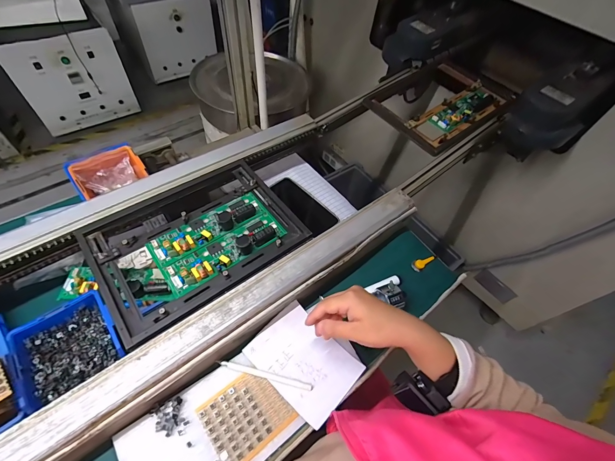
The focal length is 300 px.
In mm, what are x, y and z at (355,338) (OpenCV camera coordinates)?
(55, 123, 340)

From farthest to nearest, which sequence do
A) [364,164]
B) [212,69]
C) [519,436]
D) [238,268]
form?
[364,164] → [212,69] → [238,268] → [519,436]

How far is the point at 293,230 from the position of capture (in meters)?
0.506

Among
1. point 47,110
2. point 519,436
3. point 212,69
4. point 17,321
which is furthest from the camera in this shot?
point 47,110

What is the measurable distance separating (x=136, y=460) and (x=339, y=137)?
4.558 feet

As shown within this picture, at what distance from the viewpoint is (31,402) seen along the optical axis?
1.256ft

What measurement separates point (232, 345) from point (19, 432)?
0.231m

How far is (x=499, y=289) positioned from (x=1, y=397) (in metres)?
1.321

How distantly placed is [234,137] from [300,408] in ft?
2.269

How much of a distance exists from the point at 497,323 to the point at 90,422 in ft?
4.797

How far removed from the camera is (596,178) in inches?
32.53

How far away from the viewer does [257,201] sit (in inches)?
21.13

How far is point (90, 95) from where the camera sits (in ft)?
5.745

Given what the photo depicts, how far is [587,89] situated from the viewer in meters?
0.677

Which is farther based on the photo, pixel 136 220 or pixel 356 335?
pixel 136 220

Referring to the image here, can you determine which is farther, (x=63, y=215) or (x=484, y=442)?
(x=63, y=215)

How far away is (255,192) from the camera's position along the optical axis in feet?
1.823

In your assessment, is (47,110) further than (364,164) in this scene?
Yes

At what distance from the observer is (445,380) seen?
346 millimetres

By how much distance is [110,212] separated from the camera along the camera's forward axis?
0.502m

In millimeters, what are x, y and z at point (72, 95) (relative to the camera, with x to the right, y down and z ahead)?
(-1330, -762, 1686)

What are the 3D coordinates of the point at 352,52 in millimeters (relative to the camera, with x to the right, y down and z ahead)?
(182, -725, 1213)

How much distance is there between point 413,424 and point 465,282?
108.7 centimetres
